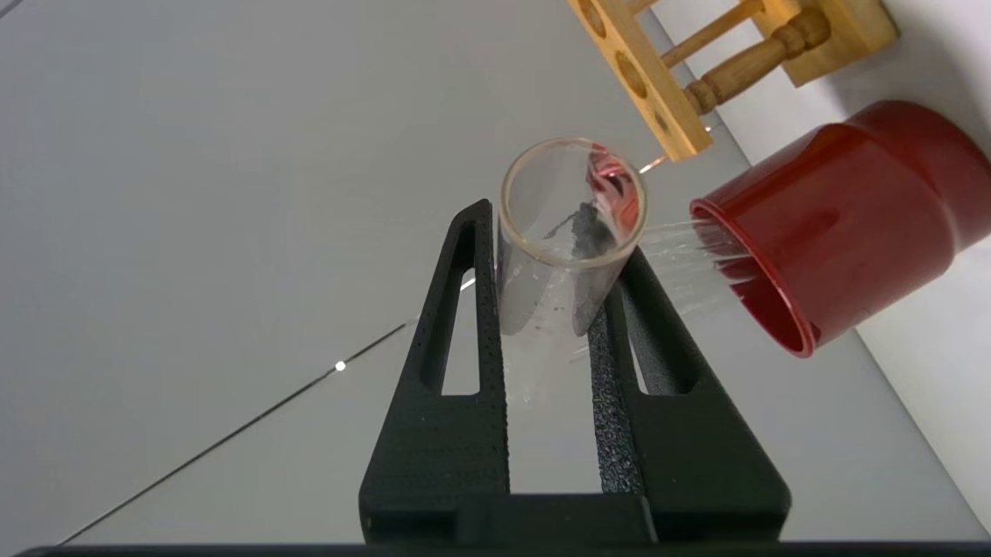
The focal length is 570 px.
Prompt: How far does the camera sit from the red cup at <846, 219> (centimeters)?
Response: The depth is 21.3 cm.

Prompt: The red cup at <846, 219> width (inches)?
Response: About 3.0 in, judging by the image.

